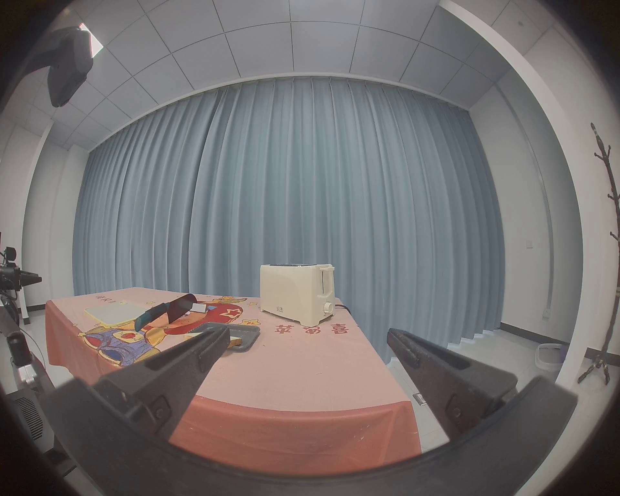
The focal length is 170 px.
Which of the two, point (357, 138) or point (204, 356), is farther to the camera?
point (357, 138)

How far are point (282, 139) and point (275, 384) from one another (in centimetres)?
153.2

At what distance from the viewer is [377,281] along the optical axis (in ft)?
3.836

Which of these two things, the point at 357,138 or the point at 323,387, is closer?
the point at 323,387

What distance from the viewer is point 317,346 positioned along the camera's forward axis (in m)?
0.309

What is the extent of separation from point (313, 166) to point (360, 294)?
3.315ft

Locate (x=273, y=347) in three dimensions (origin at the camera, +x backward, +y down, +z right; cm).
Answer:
(-30.3, 20.2, -7.3)

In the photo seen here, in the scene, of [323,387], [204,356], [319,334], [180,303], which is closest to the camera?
[204,356]

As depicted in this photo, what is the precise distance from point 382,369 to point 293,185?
1.220m

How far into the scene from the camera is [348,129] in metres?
1.202

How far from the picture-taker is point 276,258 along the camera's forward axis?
118.3 centimetres

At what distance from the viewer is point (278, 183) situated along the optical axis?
122.4cm

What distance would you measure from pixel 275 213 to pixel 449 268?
1.435m

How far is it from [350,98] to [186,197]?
1720 millimetres

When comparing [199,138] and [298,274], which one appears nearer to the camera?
[298,274]

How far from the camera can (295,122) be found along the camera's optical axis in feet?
4.085

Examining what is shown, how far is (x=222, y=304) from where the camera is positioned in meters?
0.567

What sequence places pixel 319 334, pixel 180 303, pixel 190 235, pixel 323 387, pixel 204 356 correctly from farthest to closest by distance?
pixel 190 235
pixel 180 303
pixel 319 334
pixel 323 387
pixel 204 356

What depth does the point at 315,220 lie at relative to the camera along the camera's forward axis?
46.13 inches

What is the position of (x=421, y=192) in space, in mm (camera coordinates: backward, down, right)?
(-1140, -439, 884)

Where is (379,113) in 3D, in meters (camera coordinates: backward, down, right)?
(-1.184, -1.206, 0.619)

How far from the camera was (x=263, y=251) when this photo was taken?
1181 millimetres

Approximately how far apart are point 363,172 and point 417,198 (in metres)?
0.465
